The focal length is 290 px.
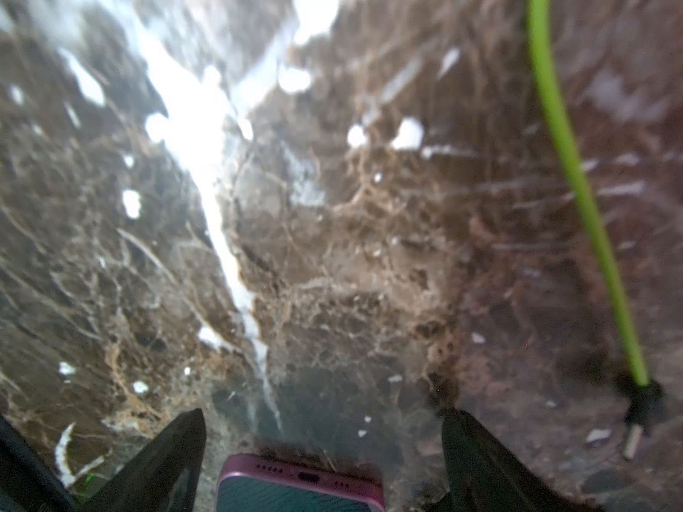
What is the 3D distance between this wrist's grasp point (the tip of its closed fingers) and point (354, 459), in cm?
3.2

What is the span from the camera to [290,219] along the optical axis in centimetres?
6.9

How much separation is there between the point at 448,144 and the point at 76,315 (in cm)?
11.3

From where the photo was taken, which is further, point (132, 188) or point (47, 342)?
point (47, 342)

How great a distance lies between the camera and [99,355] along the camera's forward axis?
0.296ft

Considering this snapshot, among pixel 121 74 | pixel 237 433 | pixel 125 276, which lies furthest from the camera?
pixel 237 433

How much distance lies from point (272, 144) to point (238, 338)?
0.180ft

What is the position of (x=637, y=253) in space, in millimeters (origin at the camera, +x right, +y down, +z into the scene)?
(68, -1, 72)

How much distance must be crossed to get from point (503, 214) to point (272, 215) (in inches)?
2.09

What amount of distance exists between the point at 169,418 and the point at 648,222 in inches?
6.02

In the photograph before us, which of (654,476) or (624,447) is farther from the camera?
(654,476)

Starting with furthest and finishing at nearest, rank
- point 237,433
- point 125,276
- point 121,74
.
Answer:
point 237,433 > point 125,276 > point 121,74

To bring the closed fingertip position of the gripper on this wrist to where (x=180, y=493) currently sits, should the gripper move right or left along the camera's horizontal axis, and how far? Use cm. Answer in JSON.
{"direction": "left", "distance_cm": 3.9}

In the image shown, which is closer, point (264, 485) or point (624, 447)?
point (624, 447)

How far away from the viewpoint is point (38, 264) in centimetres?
7.5

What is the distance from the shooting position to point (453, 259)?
0.073m

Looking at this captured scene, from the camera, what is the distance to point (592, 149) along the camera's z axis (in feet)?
0.204

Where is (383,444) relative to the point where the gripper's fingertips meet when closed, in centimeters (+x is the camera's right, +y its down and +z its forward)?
(2.2, 1.3, 1.4)

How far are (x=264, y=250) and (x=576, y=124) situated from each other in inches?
2.76

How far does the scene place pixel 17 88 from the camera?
0.056 metres

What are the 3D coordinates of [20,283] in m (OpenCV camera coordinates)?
(-0.096, 0.008, 0.078)

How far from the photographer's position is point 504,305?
7.9 cm

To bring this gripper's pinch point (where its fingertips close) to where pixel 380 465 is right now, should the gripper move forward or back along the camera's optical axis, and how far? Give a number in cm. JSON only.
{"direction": "forward", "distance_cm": 2.1}

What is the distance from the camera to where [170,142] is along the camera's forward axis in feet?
0.200

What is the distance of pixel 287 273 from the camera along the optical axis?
75 millimetres

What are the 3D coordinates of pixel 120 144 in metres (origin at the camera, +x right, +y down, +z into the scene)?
(-0.050, -0.023, 0.061)

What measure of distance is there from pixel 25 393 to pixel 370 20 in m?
0.163
